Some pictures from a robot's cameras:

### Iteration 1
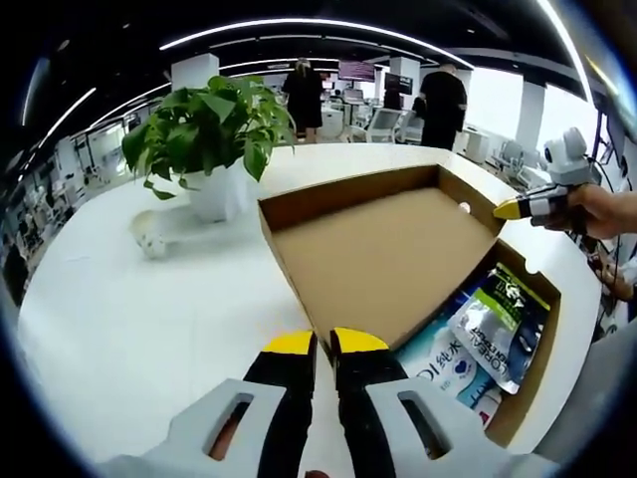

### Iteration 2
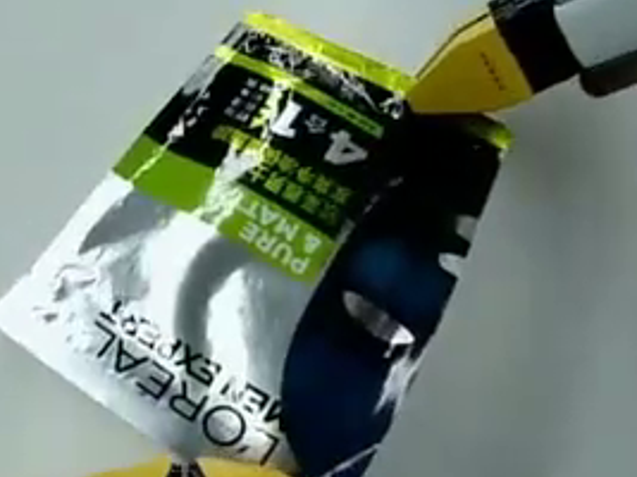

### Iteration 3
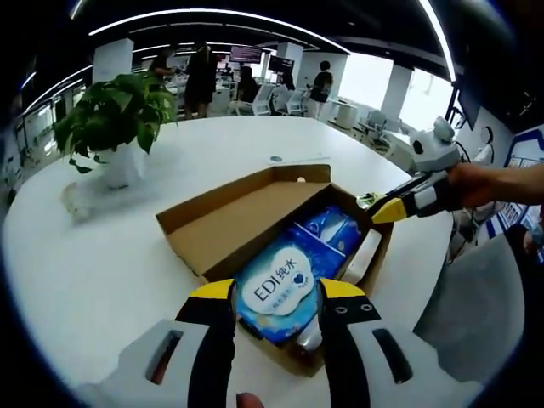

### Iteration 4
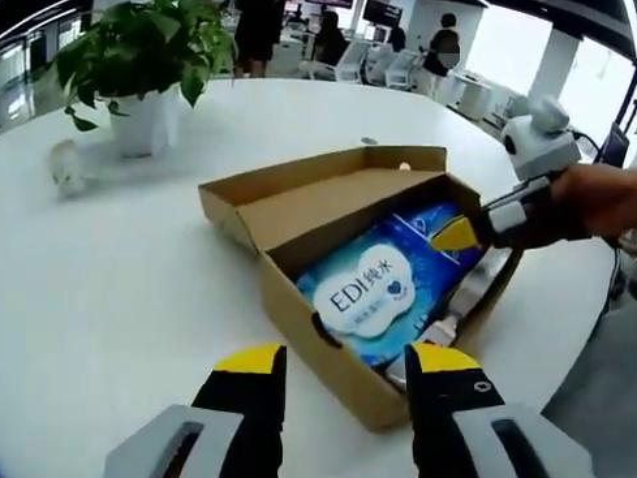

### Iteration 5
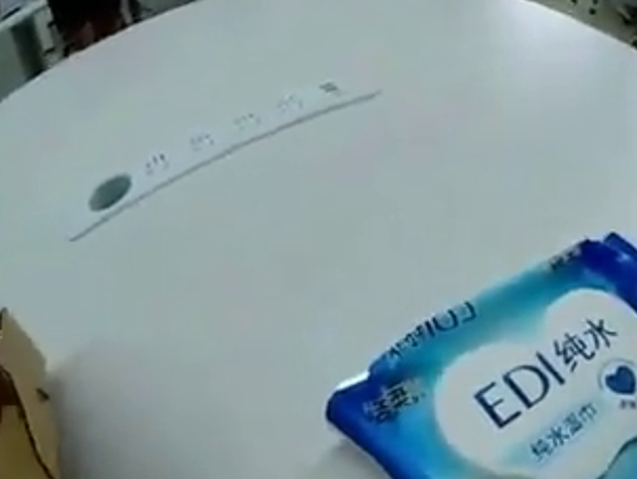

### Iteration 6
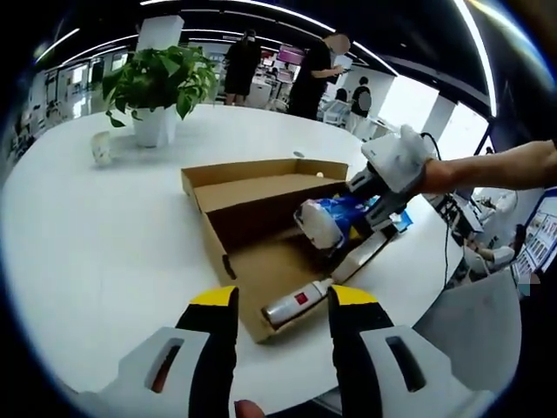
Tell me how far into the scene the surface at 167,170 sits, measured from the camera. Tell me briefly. About 14.6in from the camera.
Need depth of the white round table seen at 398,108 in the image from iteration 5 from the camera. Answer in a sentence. Its depth is about 14.7in.
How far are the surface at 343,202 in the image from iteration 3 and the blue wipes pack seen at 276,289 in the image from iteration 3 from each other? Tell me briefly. 8.4in or so.
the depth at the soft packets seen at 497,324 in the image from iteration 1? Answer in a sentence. Its depth is about 6.3in.
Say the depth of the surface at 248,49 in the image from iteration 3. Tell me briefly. Roughly 93.3in from the viewpoint.
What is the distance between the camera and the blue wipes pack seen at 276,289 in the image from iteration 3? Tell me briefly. 8.7in from the camera.
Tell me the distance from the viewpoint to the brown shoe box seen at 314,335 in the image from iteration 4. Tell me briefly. Around 7.5in.
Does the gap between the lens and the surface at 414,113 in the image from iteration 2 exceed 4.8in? Yes
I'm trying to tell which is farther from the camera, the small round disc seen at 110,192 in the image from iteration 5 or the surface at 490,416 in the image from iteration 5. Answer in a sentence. The small round disc seen at 110,192 in the image from iteration 5 is the farther one.
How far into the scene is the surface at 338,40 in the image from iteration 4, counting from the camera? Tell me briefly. Estimated at 97.6in.
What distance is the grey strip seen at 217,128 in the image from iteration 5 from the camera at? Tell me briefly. Depth: 15.2in.
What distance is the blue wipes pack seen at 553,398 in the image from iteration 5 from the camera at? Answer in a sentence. I'd say 5.8in.
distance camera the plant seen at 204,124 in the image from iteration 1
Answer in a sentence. The camera is 10.3in from the plant seen at 204,124 in the image from iteration 1.
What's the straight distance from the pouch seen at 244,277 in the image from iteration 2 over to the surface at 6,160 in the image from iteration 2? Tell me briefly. About 3.8in.
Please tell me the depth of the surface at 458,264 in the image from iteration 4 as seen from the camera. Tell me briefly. Around 10.6in.
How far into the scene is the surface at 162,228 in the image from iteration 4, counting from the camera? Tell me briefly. Somewhere near 12.6in.
